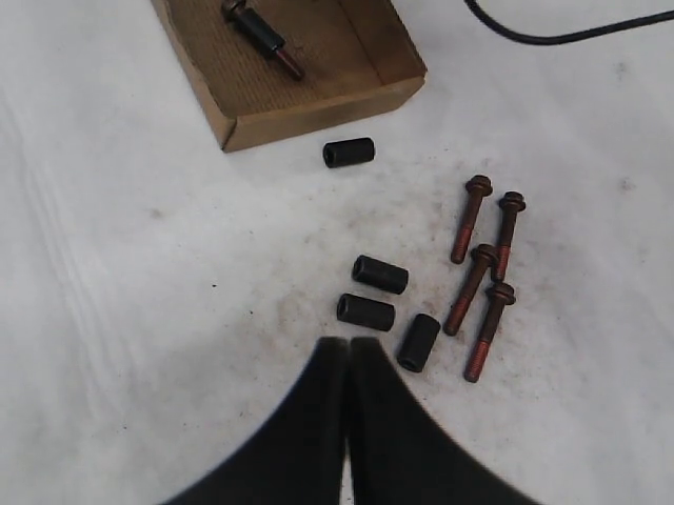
what's the real distance the spot at pixel x=111, y=241 to the spot at pixel x=407, y=203
Measure in inches. Leave out the unit.
7.8
What's the z-distance of the spot at pixel x=111, y=241 from the camera (inches)? Leave out the unit.
11.5
the depth at the spot at pixel x=433, y=27 (inches)? Leave out the unit.
18.0
I wonder if the spot at pixel x=373, y=481 is further away from the camera than the spot at pixel x=382, y=316.
no
At what distance from the camera does the spot at pixel x=407, y=203 appear (inches)? Leave out the unit.
14.9
Depth of the spot at pixel x=107, y=288 from the viewer (inches)? Leave out the unit.
11.1
